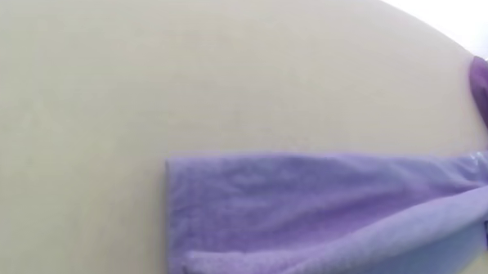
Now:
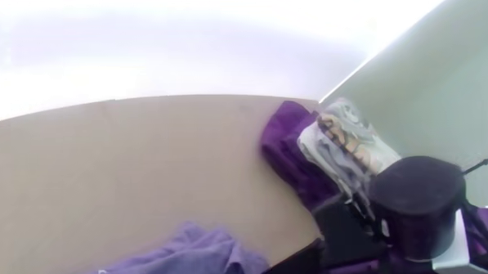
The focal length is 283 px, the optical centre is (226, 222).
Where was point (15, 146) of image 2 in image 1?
out of view
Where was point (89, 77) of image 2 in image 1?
out of view
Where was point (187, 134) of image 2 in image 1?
[430, 53]
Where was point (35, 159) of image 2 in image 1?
[318, 12]
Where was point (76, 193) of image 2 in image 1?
[369, 62]
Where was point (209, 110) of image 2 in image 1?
[435, 39]
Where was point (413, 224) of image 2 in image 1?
moved
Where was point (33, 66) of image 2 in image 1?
out of view
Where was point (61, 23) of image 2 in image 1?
out of view
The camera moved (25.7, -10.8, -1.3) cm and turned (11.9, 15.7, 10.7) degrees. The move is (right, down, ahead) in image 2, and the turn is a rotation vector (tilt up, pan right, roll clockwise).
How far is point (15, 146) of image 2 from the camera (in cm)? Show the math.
Match in image 1: out of view, so can't triangulate
Depth: about 31.3 cm
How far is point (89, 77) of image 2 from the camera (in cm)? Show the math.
Match in image 1: out of view, so can't triangulate
Depth: about 45.8 cm
